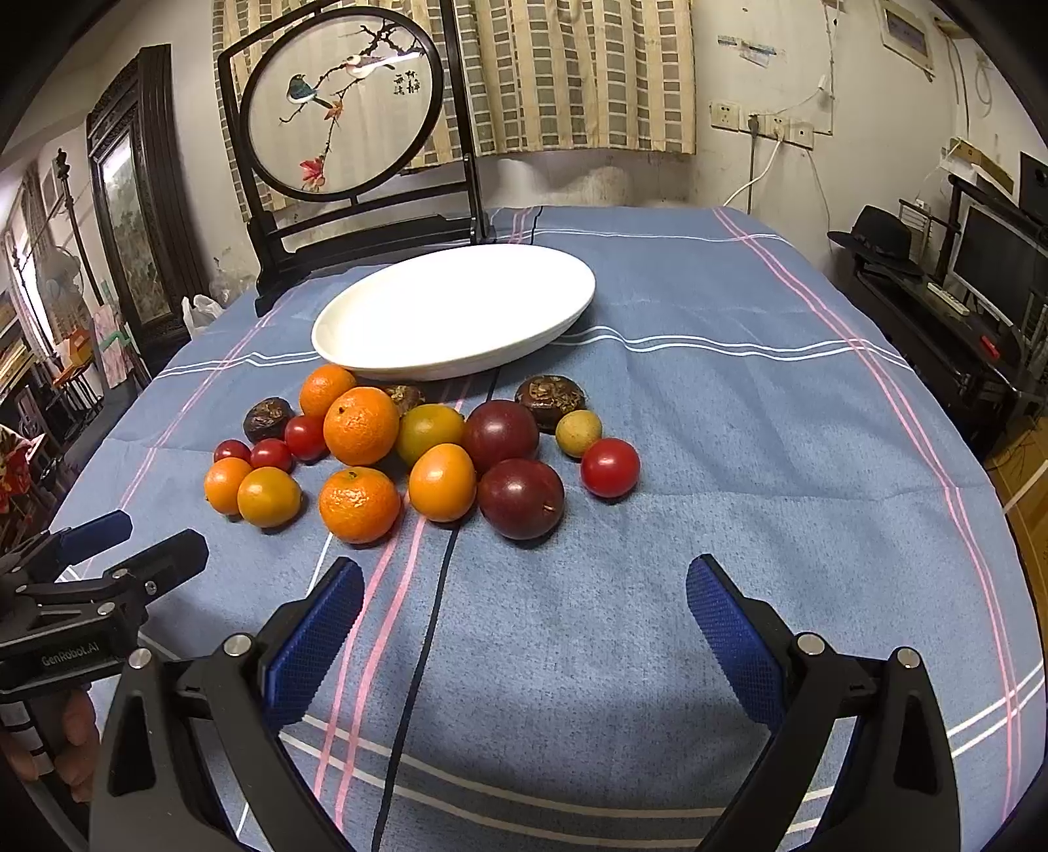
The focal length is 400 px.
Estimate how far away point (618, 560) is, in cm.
17.8
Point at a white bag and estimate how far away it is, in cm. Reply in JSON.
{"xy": [198, 314], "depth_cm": 93.6}
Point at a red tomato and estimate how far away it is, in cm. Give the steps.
Location: (609, 463)
Edges: (580, 467), (639, 467)
Size in pixels = 639 - 580 = 59 px
Physical size ~ 2.9 cm
Distance from the camera = focal length * physical size / size in pixels = 400 * 2.9 / 59 = 19.7 cm
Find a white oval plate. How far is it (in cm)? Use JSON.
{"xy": [471, 309], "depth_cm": 36.4}
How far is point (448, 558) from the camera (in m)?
0.19
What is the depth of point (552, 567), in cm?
18.0
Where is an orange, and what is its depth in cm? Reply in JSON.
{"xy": [358, 504], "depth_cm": 18.3}
